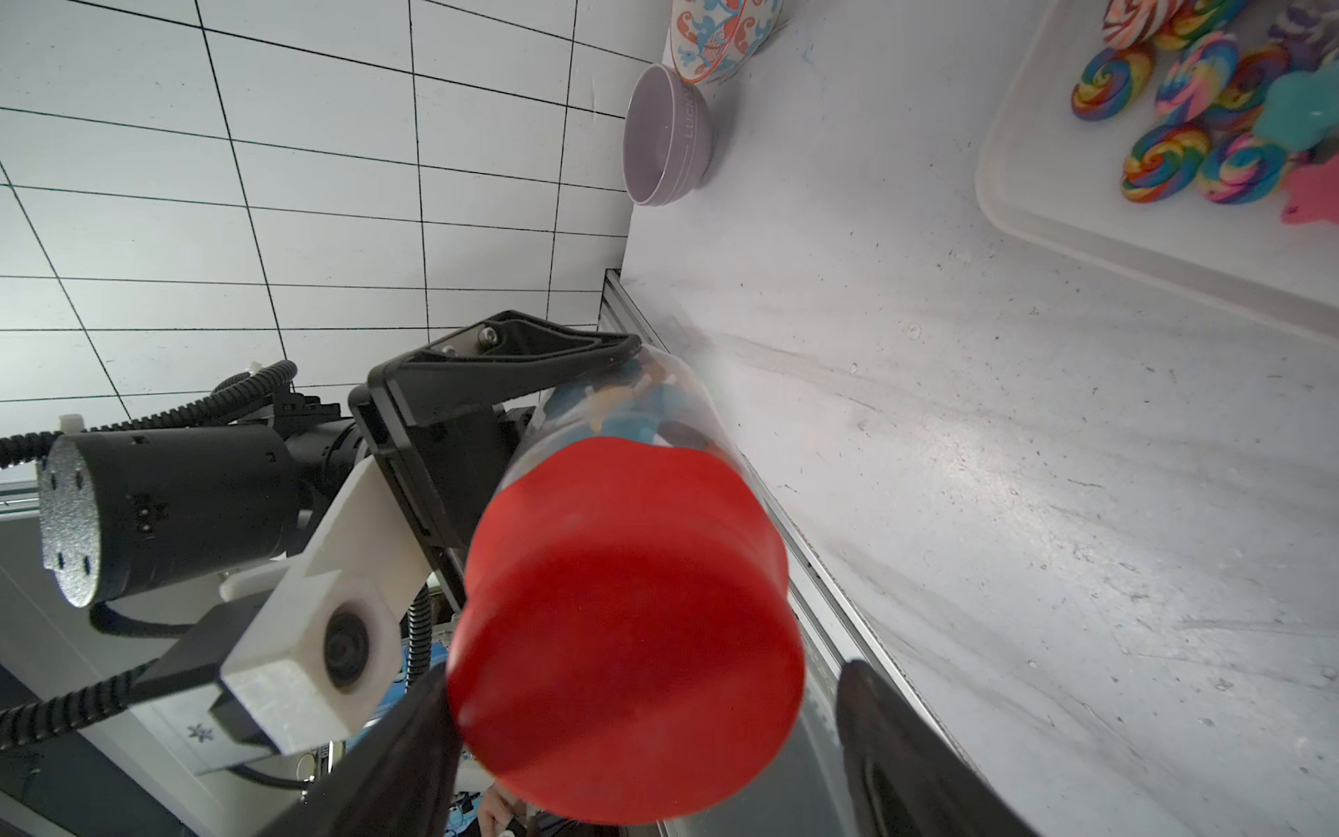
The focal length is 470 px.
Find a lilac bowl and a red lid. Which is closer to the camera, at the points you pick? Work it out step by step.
Lilac bowl: pixel (676, 117), depth ≈ 41.1 cm
Red lid: pixel (625, 678), depth ≈ 7.8 cm
Comparison: 7.8 < 41.1
Closer: red lid
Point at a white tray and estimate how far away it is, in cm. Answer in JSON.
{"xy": [1118, 234], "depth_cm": 20.5}
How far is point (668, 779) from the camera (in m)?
0.09
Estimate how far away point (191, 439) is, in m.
0.19
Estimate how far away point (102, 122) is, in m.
0.42
